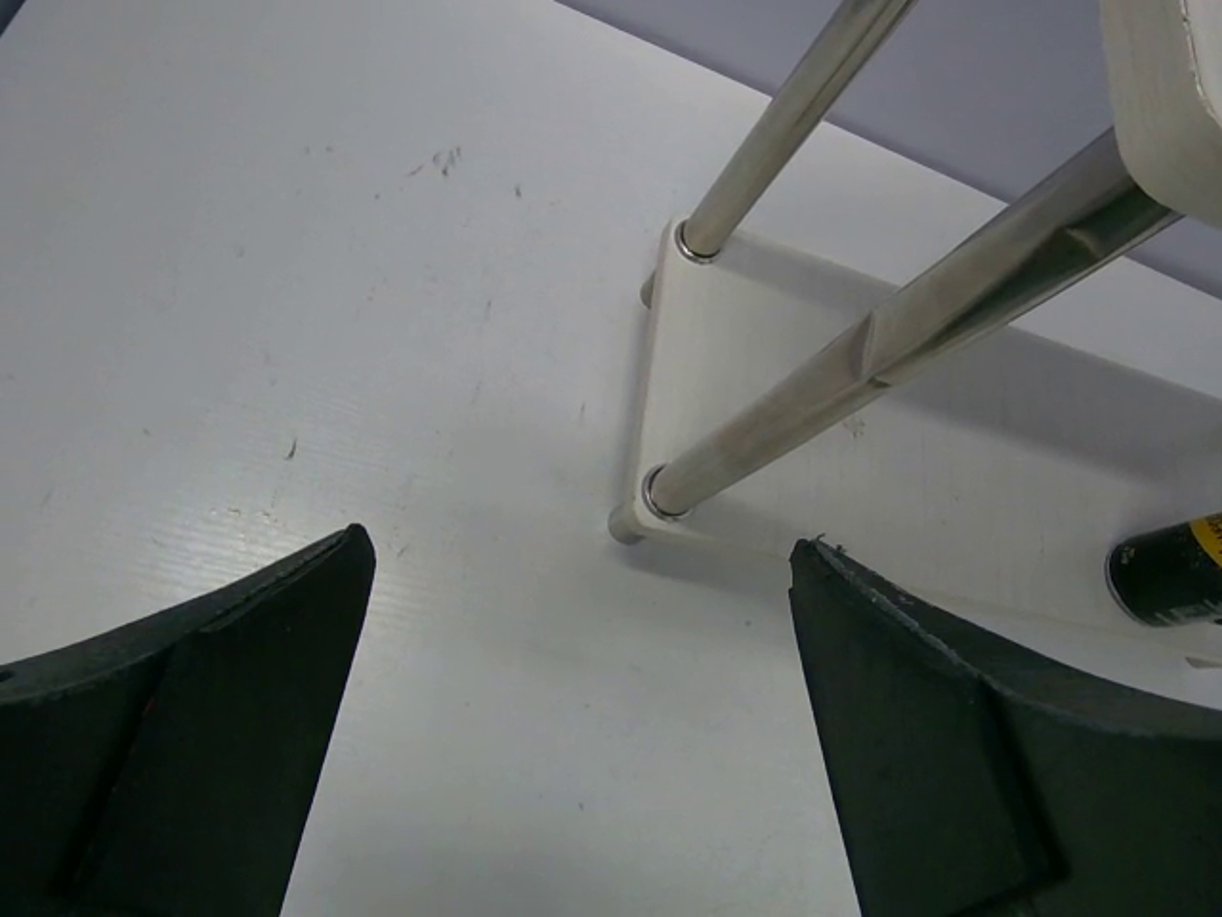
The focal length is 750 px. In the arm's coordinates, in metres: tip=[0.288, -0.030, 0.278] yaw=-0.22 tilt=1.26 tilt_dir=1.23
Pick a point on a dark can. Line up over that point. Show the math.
Dark can: at (1165, 574)
Going straight down, the gripper lands at: (427, 666)
Error right in the image: about 0.404 m
Error up in the image: about 0.059 m
Image right, in the arm's axes = (cos(yaw), sin(yaw)) = (cos(-0.22), sin(-0.22)) = (0.976, -0.218)
Image up, in the arm's axes = (-sin(yaw), cos(yaw)) = (0.218, 0.976)
Move = error right * image right + error up * image up = 0.404 * (0.976, -0.218) + 0.059 * (0.218, 0.976) = (0.407, -0.030) m
New position = tip + move = (0.288, -0.030) + (0.407, -0.030) = (0.695, -0.060) m
Length of the move = sqrt(0.407^2 + (-0.030)^2) = 0.408 m
Lined up before moving (within 0.02 m)? 0.408 >= 0.02, so no
